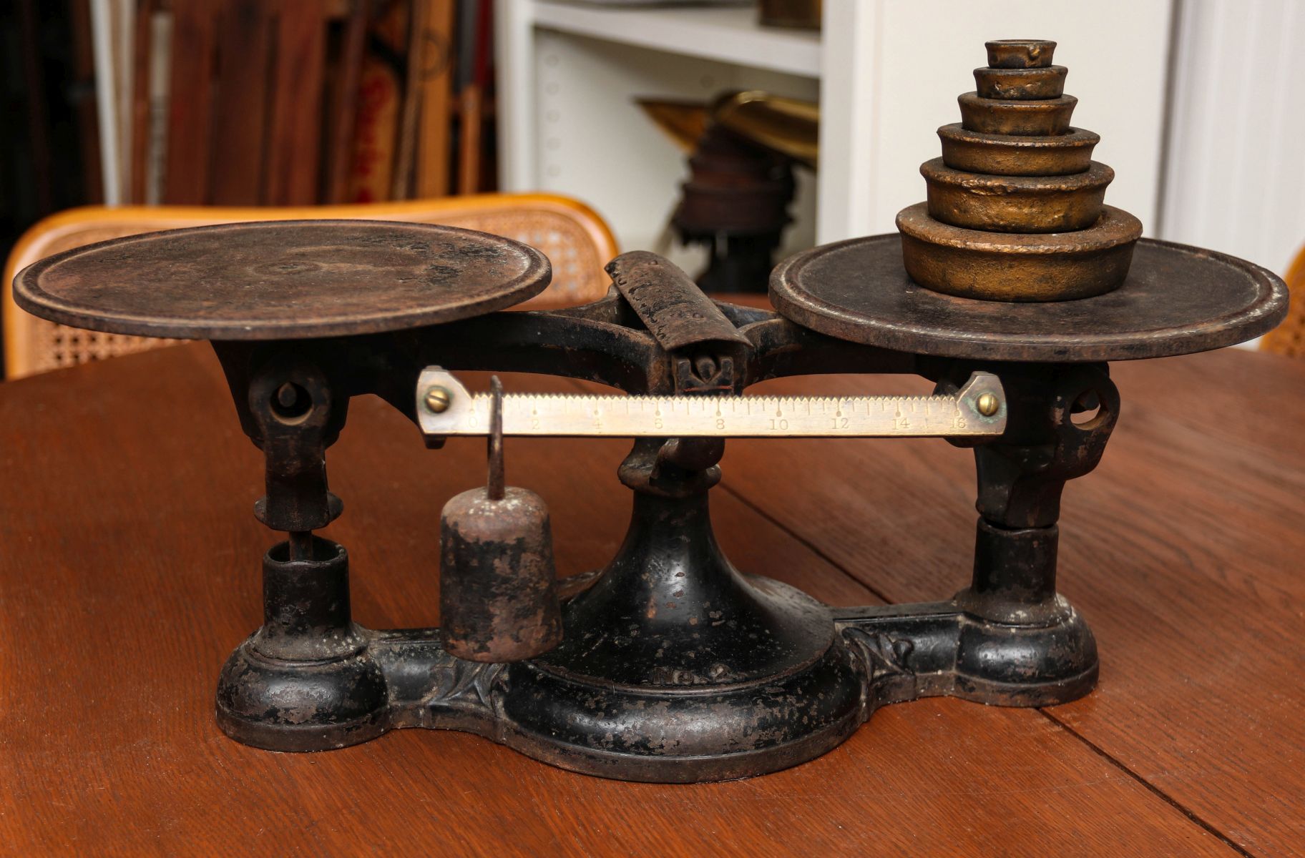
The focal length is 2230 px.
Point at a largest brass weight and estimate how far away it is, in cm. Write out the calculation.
Pixel: (1017, 257)
Endpoints: (902, 257), (1132, 259)
Size in pixels = √((1132 − 902)² + (259 − 257)²) = 230 px
Real size ≈ 9.1 cm
Distance from the camera = focal length × real size ÷ size in pixels = 2230 × 9.1 ÷ 230 = 88.2 cm
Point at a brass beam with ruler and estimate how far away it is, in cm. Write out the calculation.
Pixel: (709, 414)
Endpoints: (416, 408), (1001, 414)
Size in pixels = √((1001 − 416)² + (414 − 408)²) = 585 px
Real size ≈ 22.1 cm
Distance from the camera = focal length × real size ÷ size in pixels = 2230 × 22.1 ÷ 585 = 84.2 cm
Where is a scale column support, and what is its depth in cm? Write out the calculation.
Pixel: (1029, 536)
Endpoints: (1010, 703), (1052, 364)
Size in pixels = √((1052 − 1010)² + (703 − 364)²) = 342 px
Real size ≈ 14.6 cm
Distance from the camera = focal length × real size ÷ size in pixels = 2230 × 14.6 ÷ 342 = 95.2 cm
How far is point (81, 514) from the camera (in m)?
1.174
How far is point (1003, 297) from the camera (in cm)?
88.6
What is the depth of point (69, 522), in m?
1.163
